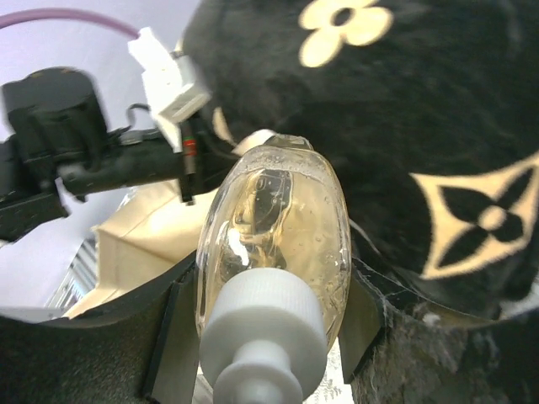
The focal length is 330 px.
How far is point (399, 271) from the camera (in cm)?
37.5
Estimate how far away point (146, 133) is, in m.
0.33
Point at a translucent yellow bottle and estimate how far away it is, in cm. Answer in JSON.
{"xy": [274, 260], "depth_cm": 10.7}
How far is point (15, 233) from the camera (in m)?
0.30
